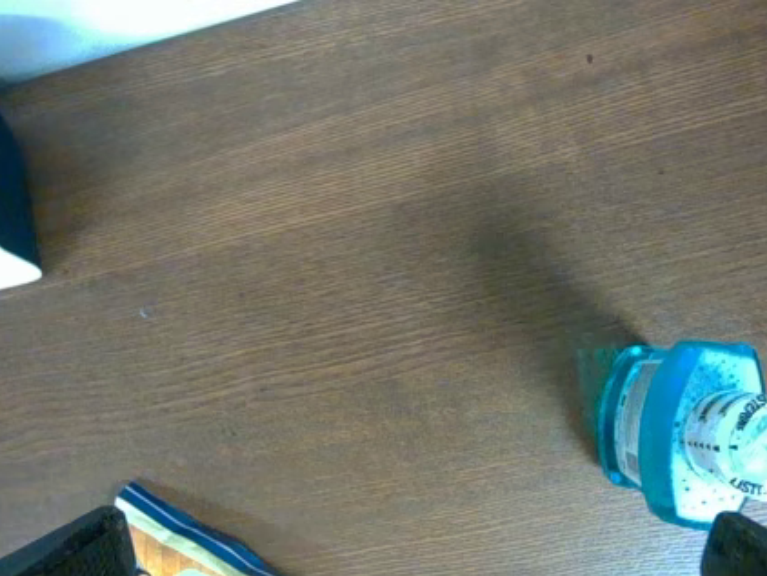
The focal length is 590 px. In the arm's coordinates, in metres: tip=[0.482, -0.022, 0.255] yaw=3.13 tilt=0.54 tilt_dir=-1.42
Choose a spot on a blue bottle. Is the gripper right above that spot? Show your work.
Blue bottle: at (713, 444)
Spot straight below the gripper: (458, 431)
Offset right in the image: about 0.083 m
Offset up in the image: about 0.008 m, after correcting for the viewing angle (in raw pixels, the point is below the landing spot)
Image right, in the arm's axes = (cos(yaw), sin(yaw)) = (cos(3.13), sin(3.13)) = (-1.000, 0.012)
Image up, in the arm's axes = (-sin(yaw), cos(yaw)) = (-0.012, -1.000)
Move = offset right * image right + offset up * image up = 0.083 * (-1.000, 0.012) + 0.008 * (-0.012, -1.000) = (-0.083, -0.007) m
Goal = tip + move = (0.482, -0.022) + (-0.083, -0.007) = (0.399, -0.029) m
Length of the move = sqrt((-0.083)^2 + (-0.007)^2) = 0.083 m
Lined up (within 0.02 m)? 0.083 >= 0.02, so no
